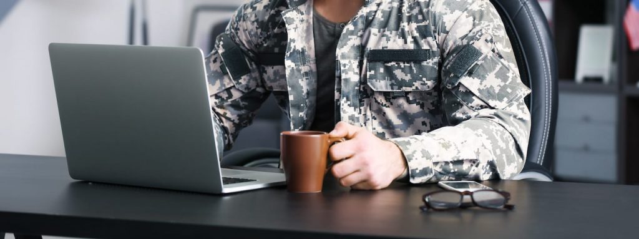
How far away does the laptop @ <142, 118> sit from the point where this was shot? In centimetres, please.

177.2 cm.

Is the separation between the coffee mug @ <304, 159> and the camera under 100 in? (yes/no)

Yes.

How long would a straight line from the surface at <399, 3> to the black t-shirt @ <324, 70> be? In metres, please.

0.223 m.

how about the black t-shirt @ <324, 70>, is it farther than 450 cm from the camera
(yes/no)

No.

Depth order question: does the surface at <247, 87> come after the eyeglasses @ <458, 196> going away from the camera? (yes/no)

Yes.

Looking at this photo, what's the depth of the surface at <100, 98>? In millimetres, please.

1808 mm.

